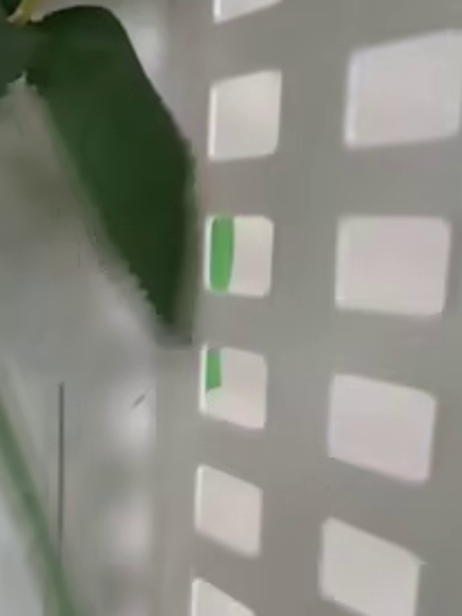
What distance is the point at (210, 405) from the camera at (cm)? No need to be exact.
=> Approximately 17 cm
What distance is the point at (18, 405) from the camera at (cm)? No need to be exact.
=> Approximately 17 cm
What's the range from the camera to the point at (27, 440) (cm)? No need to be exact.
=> Approximately 17 cm
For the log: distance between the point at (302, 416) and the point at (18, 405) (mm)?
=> Approximately 58 mm
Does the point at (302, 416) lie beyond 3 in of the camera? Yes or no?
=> Yes
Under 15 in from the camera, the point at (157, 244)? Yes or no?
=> Yes
